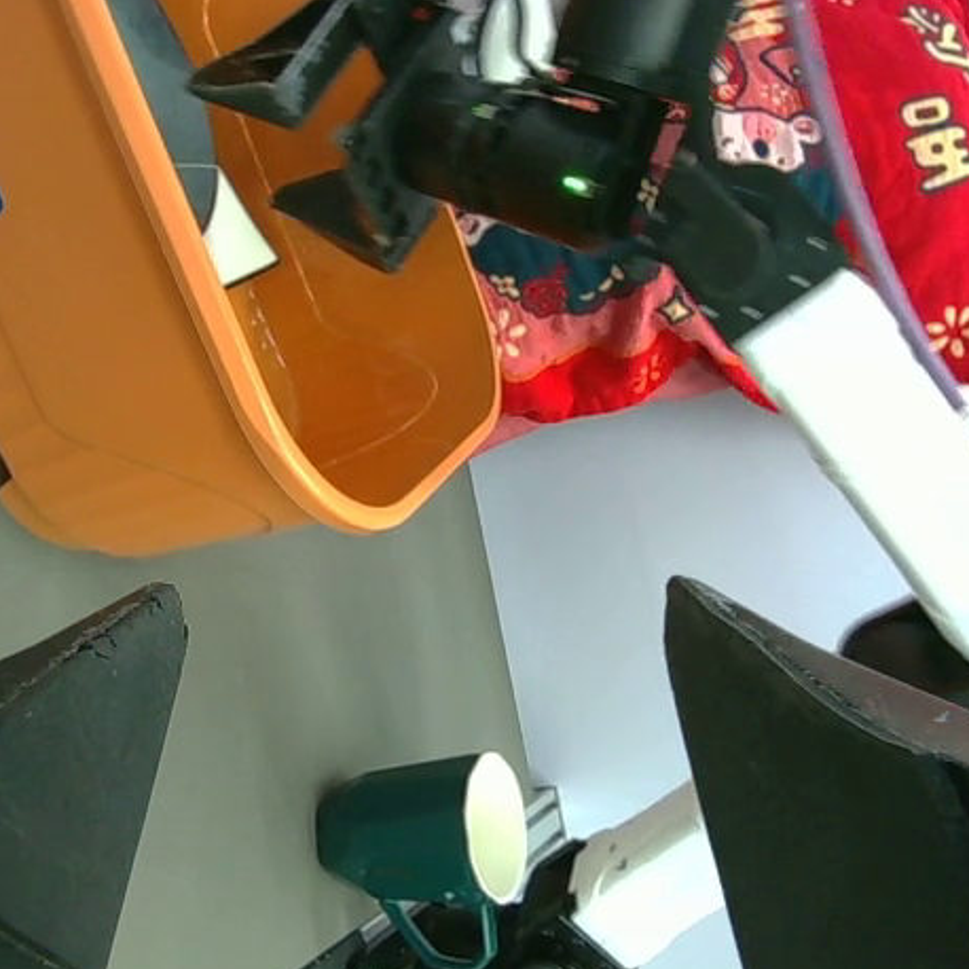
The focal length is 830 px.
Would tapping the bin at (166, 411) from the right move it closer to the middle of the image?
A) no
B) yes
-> A
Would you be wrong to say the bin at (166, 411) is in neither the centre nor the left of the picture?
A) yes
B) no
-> A
